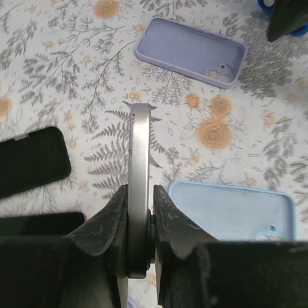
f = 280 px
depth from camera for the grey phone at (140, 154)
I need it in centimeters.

10.7 centimeters

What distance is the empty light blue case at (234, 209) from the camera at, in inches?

13.2 inches

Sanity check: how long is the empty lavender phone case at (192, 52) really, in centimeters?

15.5 centimeters

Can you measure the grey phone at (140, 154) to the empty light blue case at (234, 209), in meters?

0.261 meters

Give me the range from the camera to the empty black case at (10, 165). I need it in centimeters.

36.0 centimeters

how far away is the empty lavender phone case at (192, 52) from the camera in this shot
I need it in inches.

15.8 inches

